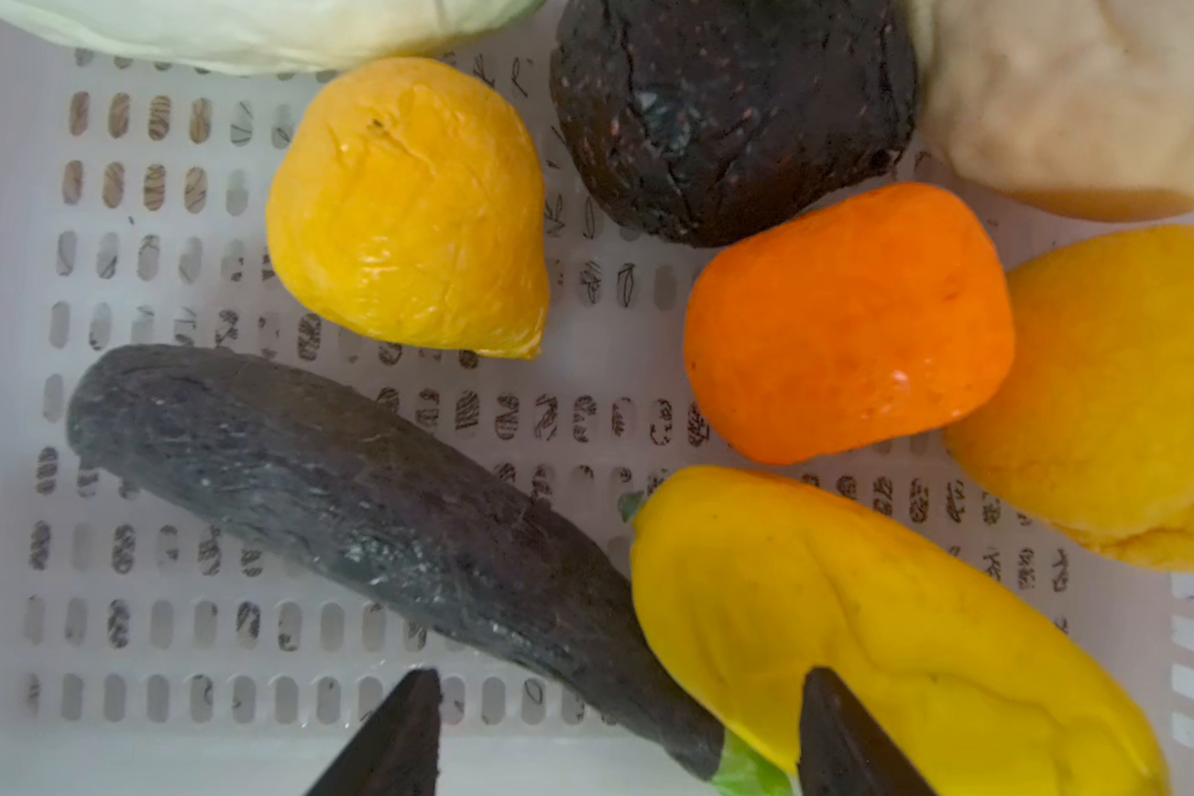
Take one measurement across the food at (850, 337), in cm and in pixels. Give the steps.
True size ≈ 4.0 cm
Edge pixels: (811, 212), (882, 439)
Size in pixels = √((882 − 811)² + (439 − 212)²) = 238 px
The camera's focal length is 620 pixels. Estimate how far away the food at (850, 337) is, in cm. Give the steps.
Distance from the camera = focal length × true size / size in pixels = 620 × 4.0 / 238 = 10.4 cm
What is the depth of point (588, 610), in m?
0.119
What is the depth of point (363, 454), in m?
0.117
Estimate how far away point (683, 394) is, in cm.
15.4
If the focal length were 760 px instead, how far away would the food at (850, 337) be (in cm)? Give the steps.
Distance from the camera = focal length × true size / size in pixels = 760 × 4.0 / 238 = 12.8 cm
